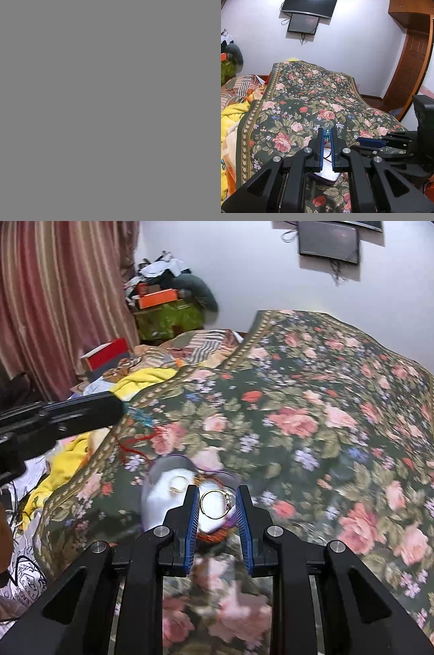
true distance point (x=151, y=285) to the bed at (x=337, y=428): 1626 mm
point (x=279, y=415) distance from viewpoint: 261 mm
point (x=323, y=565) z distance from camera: 61 mm
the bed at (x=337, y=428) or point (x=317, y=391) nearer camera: the bed at (x=337, y=428)
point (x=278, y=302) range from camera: 1218 mm
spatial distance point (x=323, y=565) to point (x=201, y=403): 287 mm
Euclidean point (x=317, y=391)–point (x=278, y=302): 1323 mm
